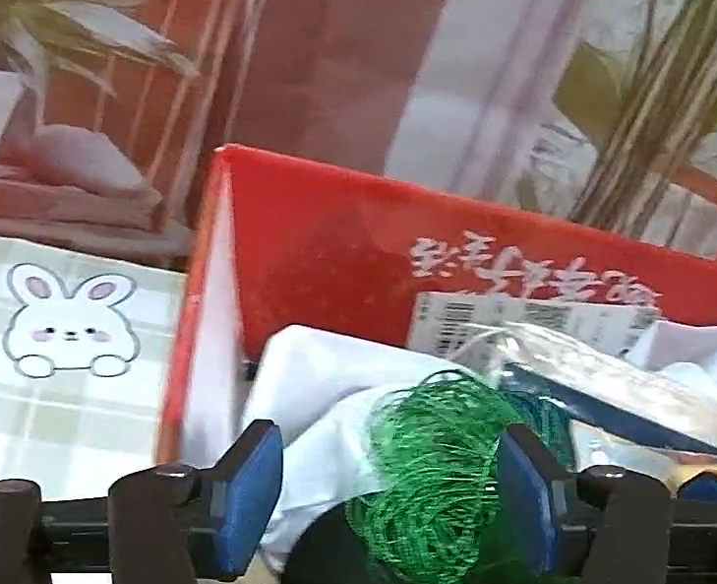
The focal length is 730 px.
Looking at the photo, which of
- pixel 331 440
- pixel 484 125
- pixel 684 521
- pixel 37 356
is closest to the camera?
pixel 684 521

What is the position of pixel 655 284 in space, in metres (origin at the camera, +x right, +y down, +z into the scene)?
(0.149, -0.003, 0.350)

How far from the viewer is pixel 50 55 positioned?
43.6 cm

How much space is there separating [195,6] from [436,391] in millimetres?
295

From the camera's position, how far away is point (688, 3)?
16.77 inches

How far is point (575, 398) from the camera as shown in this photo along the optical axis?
0.288 metres

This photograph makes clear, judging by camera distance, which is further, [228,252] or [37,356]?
[37,356]

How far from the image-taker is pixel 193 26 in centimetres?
43.3

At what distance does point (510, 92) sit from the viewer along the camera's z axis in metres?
0.470

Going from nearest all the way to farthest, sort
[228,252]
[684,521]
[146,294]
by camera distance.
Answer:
[684,521] < [228,252] < [146,294]

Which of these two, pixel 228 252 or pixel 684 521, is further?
pixel 228 252

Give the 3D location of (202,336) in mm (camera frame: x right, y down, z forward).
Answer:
(-48, 14, 223)

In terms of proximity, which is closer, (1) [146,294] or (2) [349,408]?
(2) [349,408]

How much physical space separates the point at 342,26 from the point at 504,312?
212 mm

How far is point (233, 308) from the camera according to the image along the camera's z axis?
315mm

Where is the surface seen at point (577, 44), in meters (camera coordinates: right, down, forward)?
(0.142, -0.160, 0.448)

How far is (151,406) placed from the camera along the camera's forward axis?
0.343m

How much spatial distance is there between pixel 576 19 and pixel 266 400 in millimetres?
314

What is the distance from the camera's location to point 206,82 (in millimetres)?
458

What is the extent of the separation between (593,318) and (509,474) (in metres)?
0.241

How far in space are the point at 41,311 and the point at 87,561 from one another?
30.4 centimetres

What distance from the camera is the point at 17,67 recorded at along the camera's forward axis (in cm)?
43.9

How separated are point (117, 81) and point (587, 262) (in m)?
0.315
